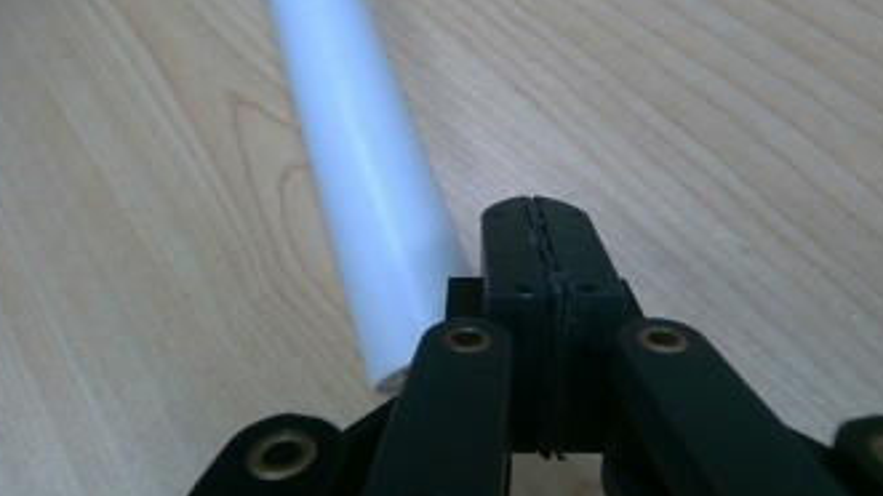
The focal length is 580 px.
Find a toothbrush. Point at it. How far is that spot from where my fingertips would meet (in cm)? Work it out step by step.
Where the fingertips would meet: at (527, 241), depth ≈ 11.2 cm
Toothbrush: at (356, 140), depth ≈ 13.1 cm
Forward = object depth − fingertip depth = 13.1 − 11.2 = 1.9 cm
Right of the fingertips ≈ -3.7 cm
Down from the fingertips ≈ -2.2 cm
Straight-line distance = √(forward² + right² + down²) = √(1.9² + (-3.7)² + (-2.2)²) = 4.7 cm
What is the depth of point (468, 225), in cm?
13.3
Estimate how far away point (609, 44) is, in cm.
14.9
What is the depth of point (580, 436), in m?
0.077
